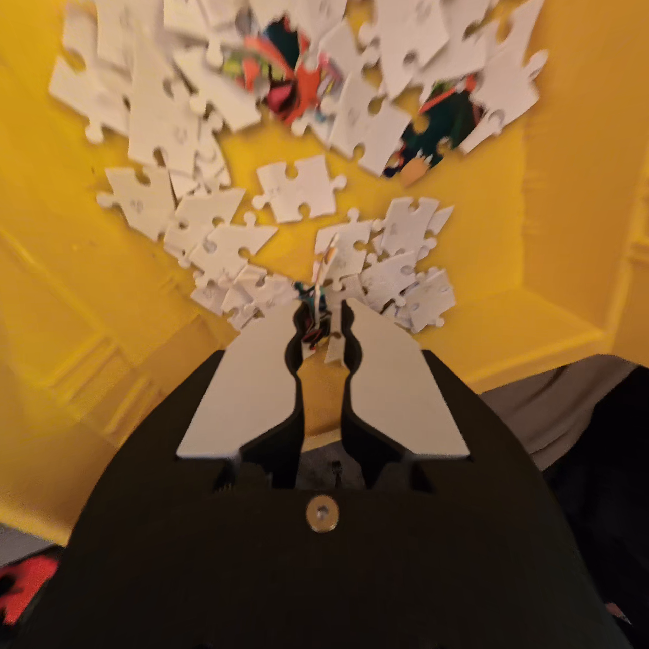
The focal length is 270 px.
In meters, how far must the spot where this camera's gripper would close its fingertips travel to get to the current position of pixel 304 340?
0.022

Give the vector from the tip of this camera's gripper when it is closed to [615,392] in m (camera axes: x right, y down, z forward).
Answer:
(0.274, 0.074, 0.114)

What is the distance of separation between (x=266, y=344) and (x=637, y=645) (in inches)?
19.55

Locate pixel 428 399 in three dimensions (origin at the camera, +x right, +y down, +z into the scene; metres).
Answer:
(0.029, 0.021, 0.075)

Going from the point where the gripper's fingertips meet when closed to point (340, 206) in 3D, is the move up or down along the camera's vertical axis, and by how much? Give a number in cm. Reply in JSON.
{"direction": "up", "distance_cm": 4.5}

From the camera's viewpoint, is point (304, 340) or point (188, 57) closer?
point (188, 57)

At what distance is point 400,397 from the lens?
3.00 inches

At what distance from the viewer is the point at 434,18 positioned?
94 millimetres

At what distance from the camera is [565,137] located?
108 millimetres

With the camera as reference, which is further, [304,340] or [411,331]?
[411,331]

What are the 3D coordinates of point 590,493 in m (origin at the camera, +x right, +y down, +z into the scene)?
(0.281, 0.179, 0.288)

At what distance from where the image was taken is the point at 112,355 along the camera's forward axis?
99 millimetres

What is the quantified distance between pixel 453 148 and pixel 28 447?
0.175 meters

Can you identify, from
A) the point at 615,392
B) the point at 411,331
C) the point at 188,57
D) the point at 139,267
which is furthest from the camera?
the point at 615,392

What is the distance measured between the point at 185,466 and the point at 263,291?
0.098 meters

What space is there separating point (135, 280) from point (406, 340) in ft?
0.380

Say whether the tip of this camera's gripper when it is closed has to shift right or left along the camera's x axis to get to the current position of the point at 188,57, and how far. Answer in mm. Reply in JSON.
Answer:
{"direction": "left", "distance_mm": 47}

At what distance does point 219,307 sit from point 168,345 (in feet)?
0.107

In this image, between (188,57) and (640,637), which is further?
(640,637)

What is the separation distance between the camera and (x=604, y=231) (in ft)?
0.359

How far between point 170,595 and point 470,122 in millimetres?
164

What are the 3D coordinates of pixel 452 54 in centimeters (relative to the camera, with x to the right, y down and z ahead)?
(4.8, -10.1, 10.1)

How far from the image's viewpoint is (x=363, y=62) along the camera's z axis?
0.333 ft

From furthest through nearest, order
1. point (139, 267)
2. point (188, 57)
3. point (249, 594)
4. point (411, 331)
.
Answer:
point (411, 331) → point (139, 267) → point (188, 57) → point (249, 594)

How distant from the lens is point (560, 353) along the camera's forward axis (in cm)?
13.1

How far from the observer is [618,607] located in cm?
28.9

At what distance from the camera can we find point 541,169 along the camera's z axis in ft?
0.401
